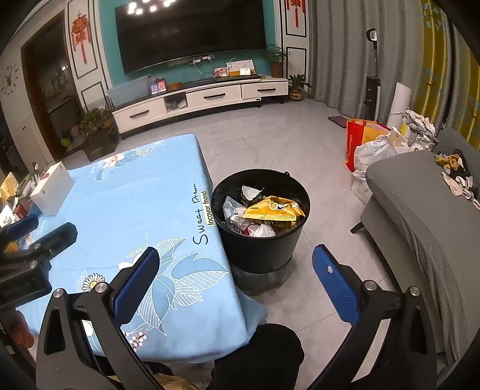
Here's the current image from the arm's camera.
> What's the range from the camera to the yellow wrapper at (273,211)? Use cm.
37.3 centimeters
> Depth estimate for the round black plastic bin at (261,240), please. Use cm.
32.9 centimeters
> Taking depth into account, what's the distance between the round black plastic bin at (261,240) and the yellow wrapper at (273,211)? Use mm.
72 millimeters
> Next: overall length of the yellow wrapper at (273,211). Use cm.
11.7 centimeters
